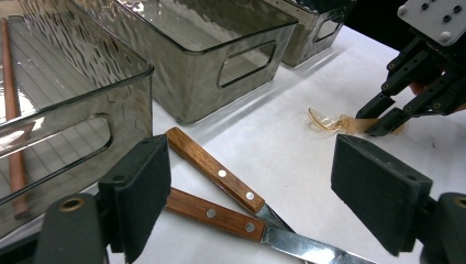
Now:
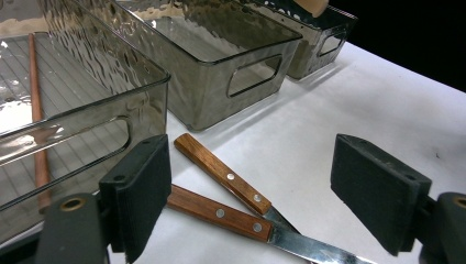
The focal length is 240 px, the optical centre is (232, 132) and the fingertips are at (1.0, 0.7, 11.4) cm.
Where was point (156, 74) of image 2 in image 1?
[139, 65]
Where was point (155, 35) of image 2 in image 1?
[138, 21]
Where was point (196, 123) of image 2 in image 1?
[185, 116]
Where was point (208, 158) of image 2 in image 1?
[198, 154]
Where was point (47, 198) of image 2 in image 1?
[24, 203]
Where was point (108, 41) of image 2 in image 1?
[86, 27]
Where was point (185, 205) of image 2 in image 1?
[173, 205]
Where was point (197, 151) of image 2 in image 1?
[187, 146]
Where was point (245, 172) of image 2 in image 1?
[237, 167]
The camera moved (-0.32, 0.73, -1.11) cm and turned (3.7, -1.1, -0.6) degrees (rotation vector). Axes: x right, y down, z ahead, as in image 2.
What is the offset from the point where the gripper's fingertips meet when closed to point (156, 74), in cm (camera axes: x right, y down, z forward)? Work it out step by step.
Match in image 1: (139, 65)
Lens distortion: small
With the camera's turn undone = (139, 65) rotated by (-3.7, 1.1, 0.6) degrees = (146, 81)
Parallax in x = 146 - 156 = -10 px
Pixels from centre = 146 - 232 = -86 px
Depth = (focal length * move right - pixels from centre * move ahead) / parallax = (240 * (-0.32) - (-86) * (-1.11)) / (-10) = (-76.8 - 95.46) / (-10) = -172.26 / (-10) = 17.2 cm
Right of the camera = (x - centre x) * depth / focal length = (156 - 232) * 17.2 / 240 = -5.4 cm
Down from the camera = (y - centre y) * depth / focal length = (74 - 132) * 17.2 / 240 = -4.2 cm
From the fingertips = (right, down, depth) - fingertips = (-5.4, -4.2, 17.2) - (1.0, 0.7, 11.4) = (-6.4, -4.9, 5.8) cm
Between the fingers? no
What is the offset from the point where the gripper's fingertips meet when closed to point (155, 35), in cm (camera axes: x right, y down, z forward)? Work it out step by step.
Match in image 1: (138, 21)
Lens distortion: small
With the camera's turn undone = (138, 21) rotated by (-3.7, 1.1, 0.6) degrees = (147, 39)
Parallax in x = 147 - 155 = -8 px, too small to triangulate
Estimated depth ~ 20.6 cm
Right of the camera = (x - centre x) * depth / focal length = (155 - 232) * 20.6 / 240 = -6.6 cm
Down from the camera = (y - centre y) * depth / focal length = (35 - 132) * 20.6 / 240 = -8.3 cm
From the fingertips = (right, down, depth) - fingertips = (-6.6, -8.3, 20.6) - (1.0, 0.7, 11.4) = (-7.6, -9.0, 9.2) cm
Between the fingers? no
